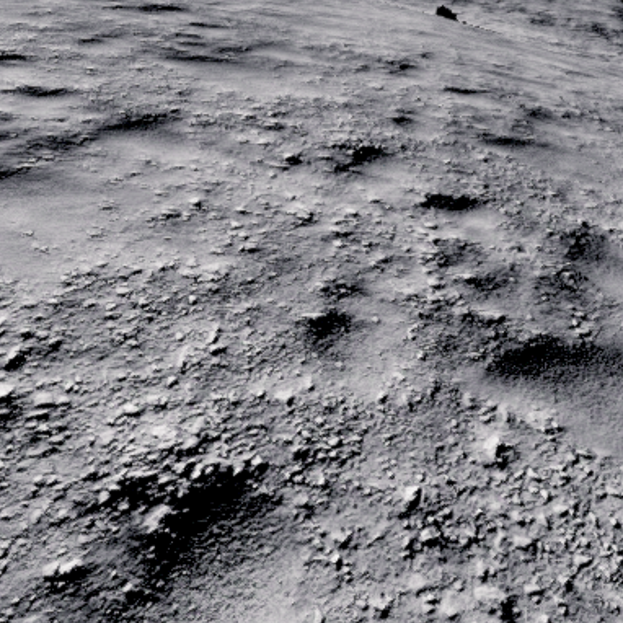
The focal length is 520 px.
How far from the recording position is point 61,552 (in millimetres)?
1799

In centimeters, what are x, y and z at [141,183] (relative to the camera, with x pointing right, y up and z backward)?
(-131, 98, -393)

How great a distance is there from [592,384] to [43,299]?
3.16 meters

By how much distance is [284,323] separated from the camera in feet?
9.79

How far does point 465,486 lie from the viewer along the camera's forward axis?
2.40m

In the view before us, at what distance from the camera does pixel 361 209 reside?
4.26 metres

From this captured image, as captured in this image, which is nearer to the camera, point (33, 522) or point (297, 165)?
point (33, 522)

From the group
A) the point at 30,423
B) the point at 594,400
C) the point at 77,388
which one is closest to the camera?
the point at 30,423

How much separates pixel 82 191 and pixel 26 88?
2234 millimetres

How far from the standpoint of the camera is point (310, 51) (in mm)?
8183

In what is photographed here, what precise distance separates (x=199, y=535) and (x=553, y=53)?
17946 millimetres

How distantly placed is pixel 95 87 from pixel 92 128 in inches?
44.5

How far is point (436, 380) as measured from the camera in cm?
289

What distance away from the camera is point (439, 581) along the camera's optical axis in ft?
6.66

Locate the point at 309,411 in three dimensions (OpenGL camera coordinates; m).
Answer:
(-0.02, -0.49, -2.53)

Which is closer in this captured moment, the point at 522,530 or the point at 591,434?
the point at 522,530

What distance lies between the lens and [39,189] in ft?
11.8

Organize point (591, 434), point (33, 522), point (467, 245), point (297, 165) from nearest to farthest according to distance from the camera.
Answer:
point (33, 522)
point (591, 434)
point (467, 245)
point (297, 165)

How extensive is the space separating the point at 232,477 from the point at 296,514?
30cm

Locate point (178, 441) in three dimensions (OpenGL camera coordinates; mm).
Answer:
(-584, -565, -2244)

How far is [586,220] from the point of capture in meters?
5.06

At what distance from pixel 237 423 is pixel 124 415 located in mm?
504

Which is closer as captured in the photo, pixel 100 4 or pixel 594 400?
pixel 594 400
